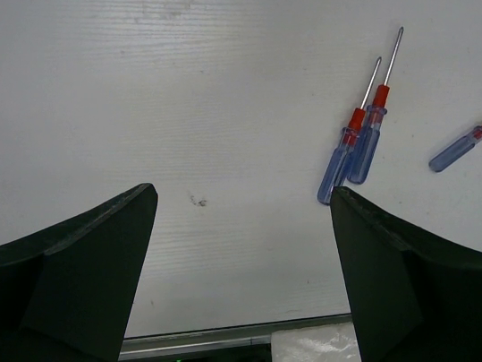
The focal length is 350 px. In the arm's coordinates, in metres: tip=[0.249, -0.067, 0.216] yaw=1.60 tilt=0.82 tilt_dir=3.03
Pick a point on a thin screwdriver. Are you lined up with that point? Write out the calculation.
Thin screwdriver: pixel (467, 142)
Spot straight below the gripper: (222, 154)
Error right in the picture ≈ 0.258 m
Error up in the picture ≈ 0.011 m
Picture right, in the arm's axes = (cos(yaw), sin(yaw)) = (cos(1.60), sin(1.60)) = (-0.029, 1.000)
Picture up, in the arm's axes = (-sin(yaw), cos(yaw)) = (-1.000, -0.029)
Move = error right × picture right + error up × picture up = 0.258 × (-0.029, 1.000) + 0.011 × (-1.000, -0.029) = (-0.018, 0.258) m
Target = tip + move = (0.249, -0.067) + (-0.018, 0.258) = (0.231, 0.191) m
Length of the move = √((-0.018)² + 0.258²) = 0.259 m
Lined up (within 0.02 m)? 0.259 ≥ 0.02, so no
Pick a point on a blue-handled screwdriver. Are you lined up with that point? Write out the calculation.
Blue-handled screwdriver: pixel (363, 153)
Spot straight below the gripper: (222, 154)
Error right in the picture ≈ 0.141 m
Error up in the picture ≈ 0.001 m
Picture right, in the arm's axes = (cos(yaw), sin(yaw)) = (cos(1.60), sin(1.60)) = (-0.029, 1.000)
Picture up, in the arm's axes = (-sin(yaw), cos(yaw)) = (-1.000, -0.029)
Move = error right × picture right + error up × picture up = 0.141 × (-0.029, 1.000) + 0.001 × (-1.000, -0.029) = (-0.005, 0.141) m
Target = tip + move = (0.249, -0.067) + (-0.005, 0.141) = (0.244, 0.074) m
Length of the move = √((-0.005)² + 0.141²) = 0.141 m
Lined up (within 0.02 m)? 0.141 ≥ 0.02, so no
